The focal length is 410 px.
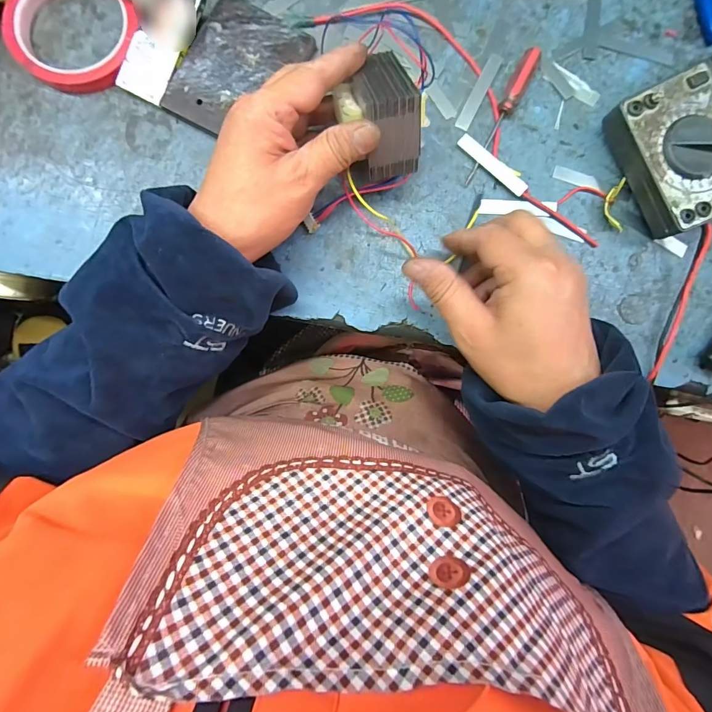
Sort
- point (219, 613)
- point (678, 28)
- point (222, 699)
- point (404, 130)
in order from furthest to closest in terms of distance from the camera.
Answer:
point (678, 28) → point (404, 130) → point (219, 613) → point (222, 699)

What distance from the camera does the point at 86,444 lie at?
0.927 feet

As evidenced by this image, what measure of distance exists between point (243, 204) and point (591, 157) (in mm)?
282

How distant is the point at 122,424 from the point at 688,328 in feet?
1.390

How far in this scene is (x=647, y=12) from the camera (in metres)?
0.305

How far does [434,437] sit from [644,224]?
9.64 inches

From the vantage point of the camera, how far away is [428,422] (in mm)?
340

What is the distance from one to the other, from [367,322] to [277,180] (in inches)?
5.00

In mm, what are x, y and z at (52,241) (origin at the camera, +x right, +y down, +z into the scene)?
(-233, -90, 325)

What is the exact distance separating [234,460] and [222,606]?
2.93 inches

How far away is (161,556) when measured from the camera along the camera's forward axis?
17.4cm

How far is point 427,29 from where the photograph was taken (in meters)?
0.312

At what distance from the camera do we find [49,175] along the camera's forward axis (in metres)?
0.322

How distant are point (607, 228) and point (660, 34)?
0.572ft

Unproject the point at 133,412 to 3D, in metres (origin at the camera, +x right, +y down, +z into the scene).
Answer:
(-0.139, 0.034, 0.270)

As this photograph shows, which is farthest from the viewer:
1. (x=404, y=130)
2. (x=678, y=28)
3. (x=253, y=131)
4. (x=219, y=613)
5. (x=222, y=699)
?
(x=678, y=28)

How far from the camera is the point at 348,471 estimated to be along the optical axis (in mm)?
222

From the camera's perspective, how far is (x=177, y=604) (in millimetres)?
162

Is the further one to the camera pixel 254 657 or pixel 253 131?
pixel 253 131

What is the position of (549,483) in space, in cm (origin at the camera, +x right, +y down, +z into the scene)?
(12.3, 7.9, 25.9)

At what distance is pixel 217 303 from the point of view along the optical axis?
0.253 m

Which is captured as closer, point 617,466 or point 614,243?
point 617,466

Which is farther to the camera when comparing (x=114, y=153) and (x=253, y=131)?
(x=114, y=153)
